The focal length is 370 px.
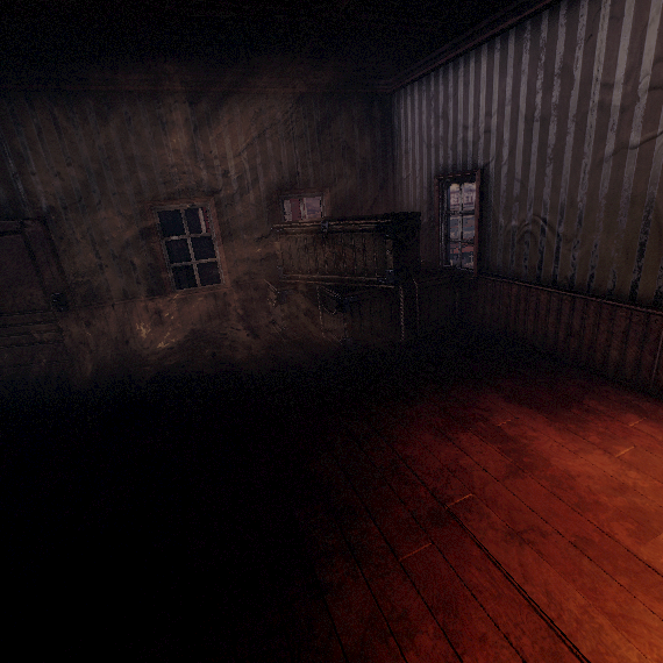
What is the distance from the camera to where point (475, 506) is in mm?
2553

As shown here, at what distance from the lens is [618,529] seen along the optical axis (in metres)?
2.27

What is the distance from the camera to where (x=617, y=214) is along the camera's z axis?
11.7ft

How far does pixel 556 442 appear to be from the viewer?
3.08 m

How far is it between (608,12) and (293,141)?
4.41 meters

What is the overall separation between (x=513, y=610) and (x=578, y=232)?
3.72m

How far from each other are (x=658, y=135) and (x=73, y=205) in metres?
7.02

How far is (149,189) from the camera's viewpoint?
5.84 meters

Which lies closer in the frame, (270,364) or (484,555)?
(484,555)

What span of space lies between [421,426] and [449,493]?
859 mm

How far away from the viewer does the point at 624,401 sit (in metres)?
3.51

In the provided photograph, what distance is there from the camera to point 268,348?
18.9 feet

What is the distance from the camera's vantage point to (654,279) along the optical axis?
338cm

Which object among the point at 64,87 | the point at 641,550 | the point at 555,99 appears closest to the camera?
the point at 641,550

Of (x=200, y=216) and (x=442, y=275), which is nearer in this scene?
(x=442, y=275)

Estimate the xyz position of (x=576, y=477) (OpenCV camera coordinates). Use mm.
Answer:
(1830, 1087, 2702)

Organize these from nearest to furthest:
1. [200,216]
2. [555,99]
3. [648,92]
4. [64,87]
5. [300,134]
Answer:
[648,92] < [555,99] < [64,87] < [300,134] < [200,216]

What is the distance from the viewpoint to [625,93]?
10.8 feet

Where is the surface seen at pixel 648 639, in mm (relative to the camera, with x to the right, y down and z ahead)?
(1521, 1473, 1720)

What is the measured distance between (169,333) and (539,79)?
631 cm

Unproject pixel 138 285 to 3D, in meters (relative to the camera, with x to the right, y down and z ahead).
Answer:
(-3.11, -0.75, 6.17)

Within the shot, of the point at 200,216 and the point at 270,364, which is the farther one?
the point at 200,216

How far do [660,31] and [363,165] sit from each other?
450 cm
